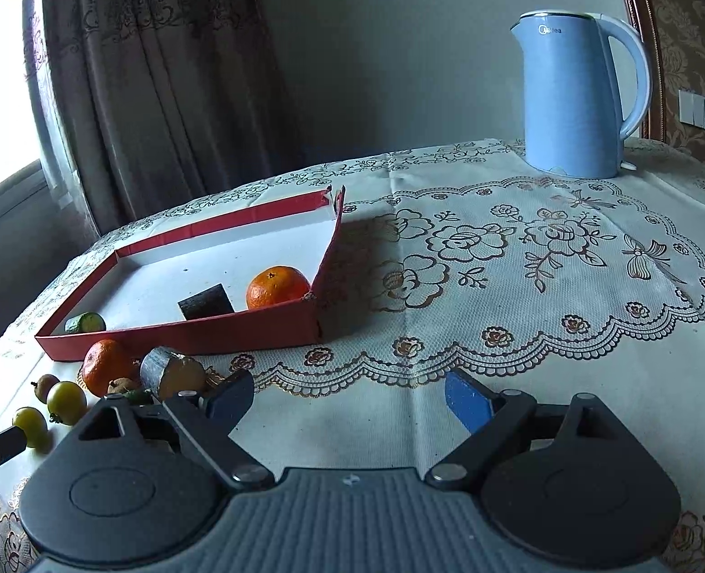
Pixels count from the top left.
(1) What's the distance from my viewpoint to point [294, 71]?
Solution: About 108.6 centimeters.
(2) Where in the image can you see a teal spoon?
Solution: I don't see the teal spoon anywhere in the frame.
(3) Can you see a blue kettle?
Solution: Yep.
